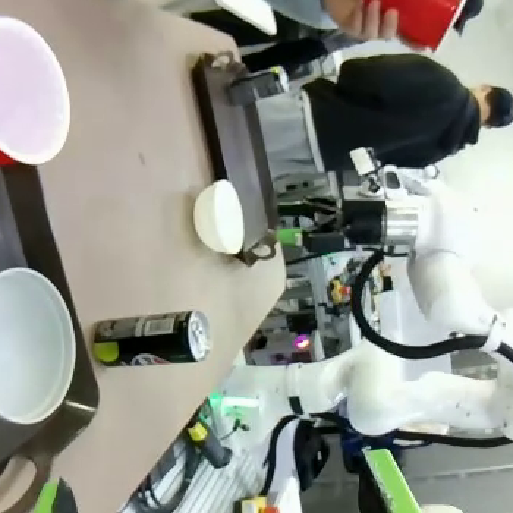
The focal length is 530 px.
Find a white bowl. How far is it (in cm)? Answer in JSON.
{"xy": [13, 348], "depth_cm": 40.0}
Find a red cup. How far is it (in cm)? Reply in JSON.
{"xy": [10, 79], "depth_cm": 32.4}
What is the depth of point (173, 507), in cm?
89.2
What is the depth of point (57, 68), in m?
0.334
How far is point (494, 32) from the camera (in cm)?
358.4
